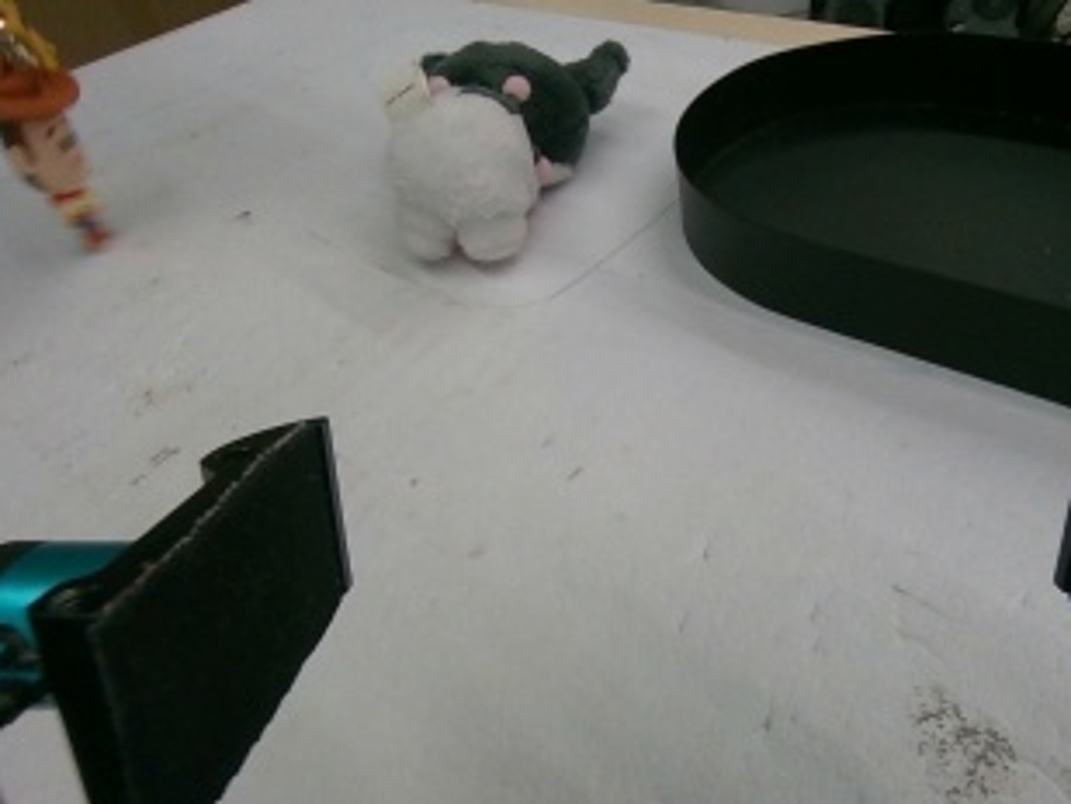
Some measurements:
Operator: what's the real distance the black tray at (1045, 213) to the dark grey plush toy at (556, 95)
Robot: 0.178 metres
Operator: Please work out how wide the small white-and-dark plush toy at (459, 150) is.
Robot: Maybe 0.048 metres.
Operator: Between the small white-and-dark plush toy at (459, 150) and the dark grey plush toy at (556, 95), which is at greater depth?
Robot: The dark grey plush toy, by depth.
Operator: Let me know the depth of the black tray at (1045, 213).
Robot: Roughly 0.255 metres from the viewpoint.
